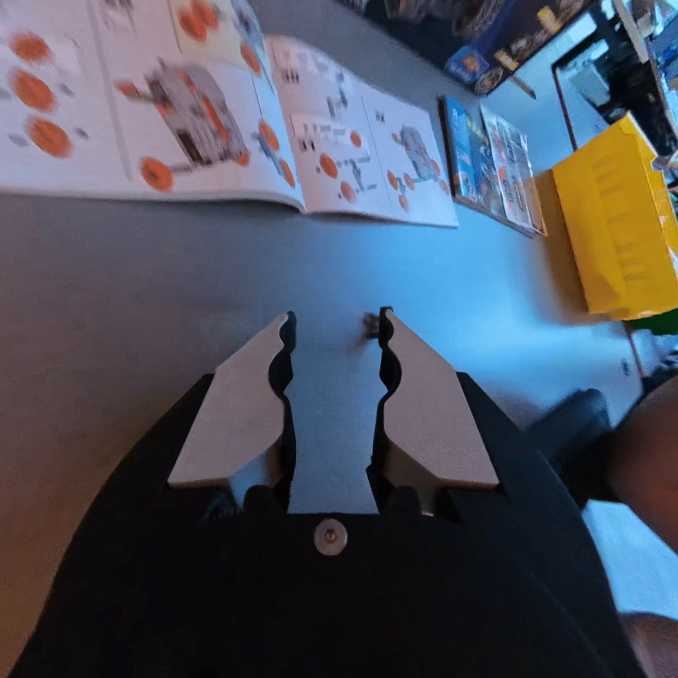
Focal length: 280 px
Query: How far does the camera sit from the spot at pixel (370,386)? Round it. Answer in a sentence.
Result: Its depth is about 20 cm.
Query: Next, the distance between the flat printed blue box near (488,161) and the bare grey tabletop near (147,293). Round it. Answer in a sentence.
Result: I get 41 cm.
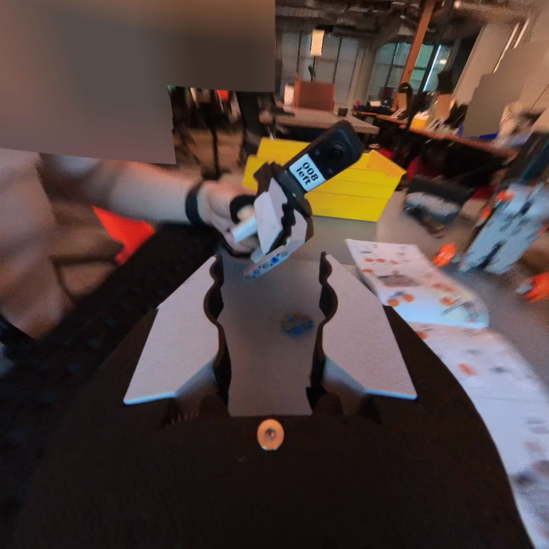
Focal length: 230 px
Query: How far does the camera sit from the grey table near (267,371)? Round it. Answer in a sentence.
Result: Its depth is about 20 cm.
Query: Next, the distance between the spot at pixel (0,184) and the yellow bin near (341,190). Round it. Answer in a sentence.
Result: I get 44 cm.
